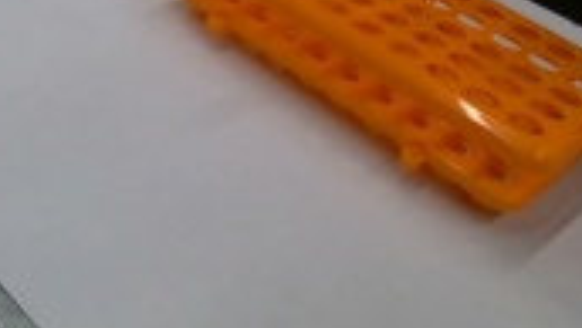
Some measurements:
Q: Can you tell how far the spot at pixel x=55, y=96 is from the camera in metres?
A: 0.346
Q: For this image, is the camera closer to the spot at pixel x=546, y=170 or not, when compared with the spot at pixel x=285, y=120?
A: Yes
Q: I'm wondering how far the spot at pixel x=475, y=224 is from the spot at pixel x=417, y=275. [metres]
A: 0.052
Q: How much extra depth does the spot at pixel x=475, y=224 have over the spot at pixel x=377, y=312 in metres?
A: 0.058
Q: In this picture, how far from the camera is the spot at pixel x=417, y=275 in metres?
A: 0.312
